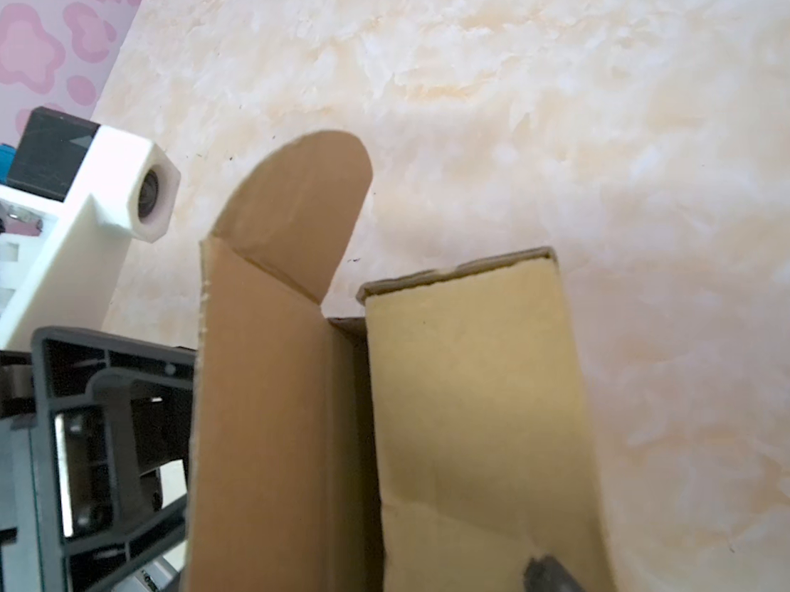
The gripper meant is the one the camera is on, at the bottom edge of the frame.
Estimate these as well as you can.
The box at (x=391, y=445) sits 33 millimetres from the gripper's fingertips.
